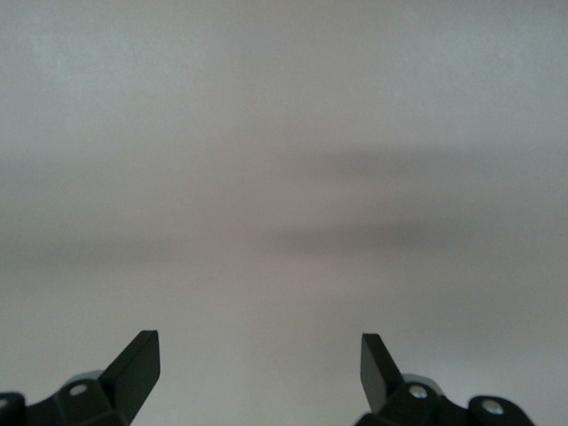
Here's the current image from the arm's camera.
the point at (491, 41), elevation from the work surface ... 0.00 m.
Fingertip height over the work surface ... 0.24 m.
